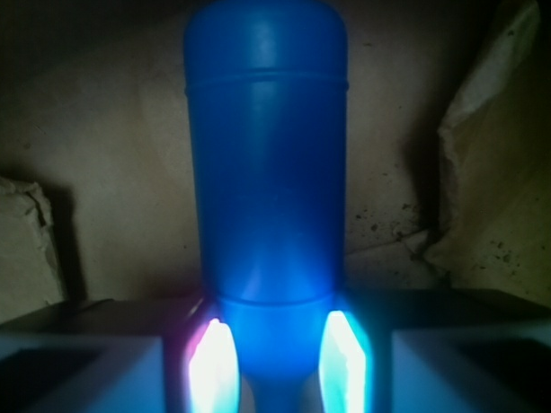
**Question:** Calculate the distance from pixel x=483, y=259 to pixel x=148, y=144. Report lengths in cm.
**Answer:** Looks like 10.0 centimeters.

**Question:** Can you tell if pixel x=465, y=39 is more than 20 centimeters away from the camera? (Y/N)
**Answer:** N

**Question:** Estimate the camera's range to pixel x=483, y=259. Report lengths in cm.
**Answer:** Somewhere near 8.5 centimeters.

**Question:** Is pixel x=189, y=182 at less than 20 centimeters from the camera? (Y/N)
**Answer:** Y

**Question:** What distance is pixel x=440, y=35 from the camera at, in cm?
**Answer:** Maybe 7.7 centimeters.

